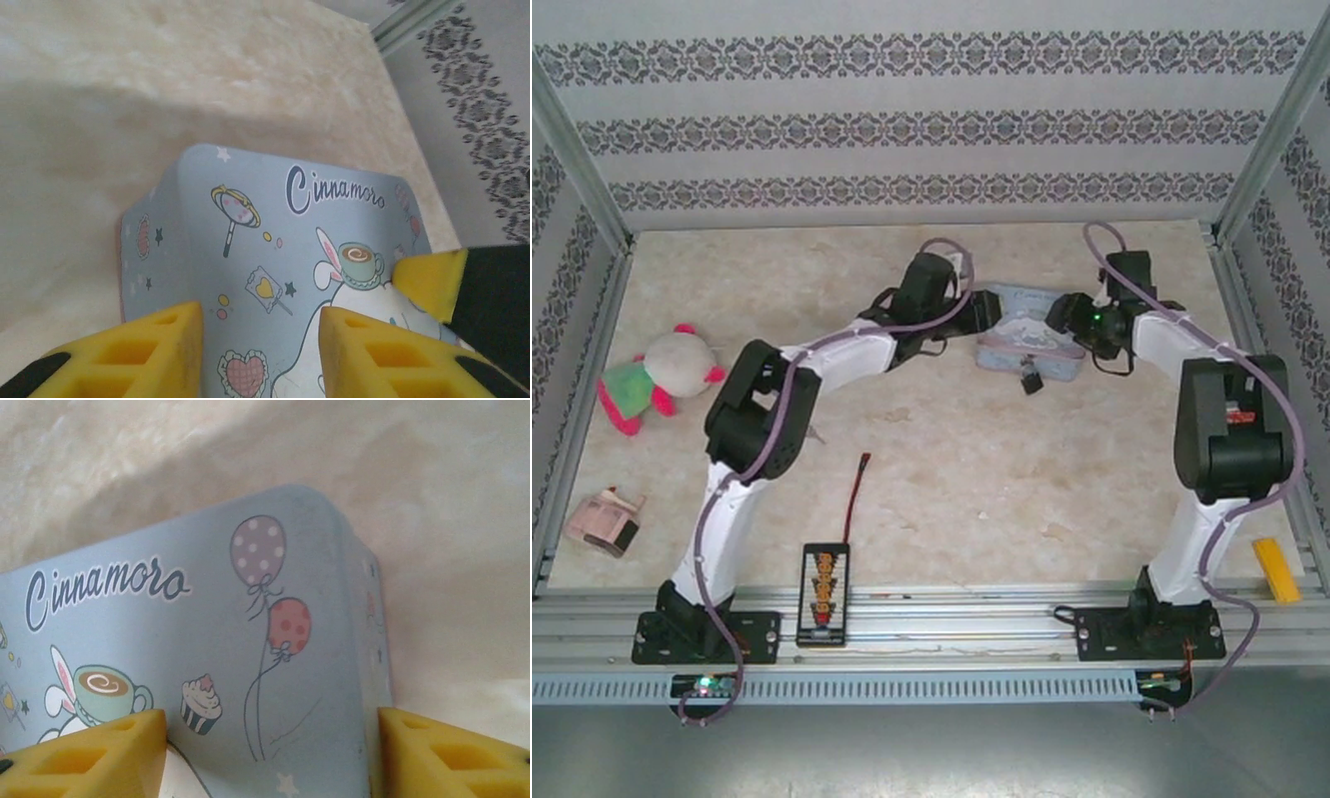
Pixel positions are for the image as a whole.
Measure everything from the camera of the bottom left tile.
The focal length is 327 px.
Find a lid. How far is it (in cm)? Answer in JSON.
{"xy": [206, 648], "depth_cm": 8.5}
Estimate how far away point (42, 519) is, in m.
0.255
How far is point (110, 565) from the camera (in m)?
0.102
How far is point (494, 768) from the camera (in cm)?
6.3
